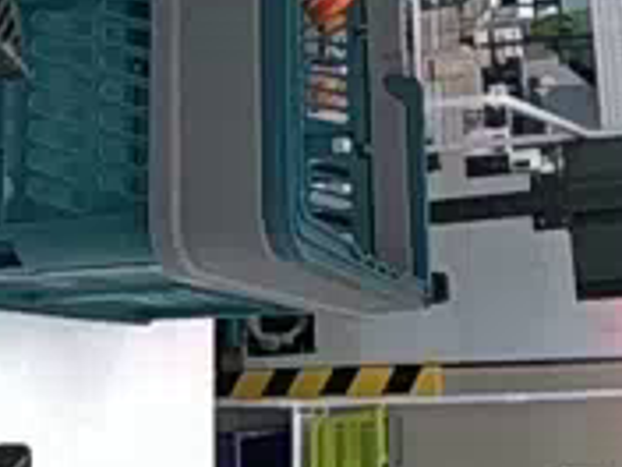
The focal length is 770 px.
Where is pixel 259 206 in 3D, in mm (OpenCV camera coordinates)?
(-18, -9, 280)

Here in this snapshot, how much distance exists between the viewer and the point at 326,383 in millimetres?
2318

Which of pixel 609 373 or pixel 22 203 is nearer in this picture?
pixel 22 203

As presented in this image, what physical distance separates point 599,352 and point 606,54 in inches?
33.73

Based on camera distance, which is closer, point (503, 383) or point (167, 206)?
point (167, 206)

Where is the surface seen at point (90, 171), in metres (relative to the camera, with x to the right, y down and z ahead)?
(-0.089, -0.025, 0.315)

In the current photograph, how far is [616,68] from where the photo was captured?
64.64 inches

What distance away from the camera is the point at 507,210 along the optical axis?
148.1 centimetres

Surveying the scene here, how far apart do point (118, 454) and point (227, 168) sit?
1.189 feet

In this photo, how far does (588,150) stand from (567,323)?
2.478ft

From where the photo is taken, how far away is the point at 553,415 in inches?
82.00

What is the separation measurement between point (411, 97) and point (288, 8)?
30.7 centimetres

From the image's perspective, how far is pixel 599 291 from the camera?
1529mm

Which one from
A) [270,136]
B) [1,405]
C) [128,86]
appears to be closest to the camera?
[270,136]

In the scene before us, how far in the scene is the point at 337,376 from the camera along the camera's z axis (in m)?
2.314

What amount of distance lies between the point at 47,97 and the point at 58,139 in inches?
0.80

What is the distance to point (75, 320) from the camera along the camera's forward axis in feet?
1.757

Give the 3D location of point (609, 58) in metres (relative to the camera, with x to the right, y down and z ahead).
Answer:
(0.646, -0.378, 1.651)

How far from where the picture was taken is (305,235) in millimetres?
290

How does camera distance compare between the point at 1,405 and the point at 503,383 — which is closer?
the point at 1,405

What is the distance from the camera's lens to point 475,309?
7.290 feet

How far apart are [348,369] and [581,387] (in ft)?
2.206

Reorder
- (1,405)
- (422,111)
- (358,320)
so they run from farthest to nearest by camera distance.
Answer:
(358,320) → (422,111) → (1,405)
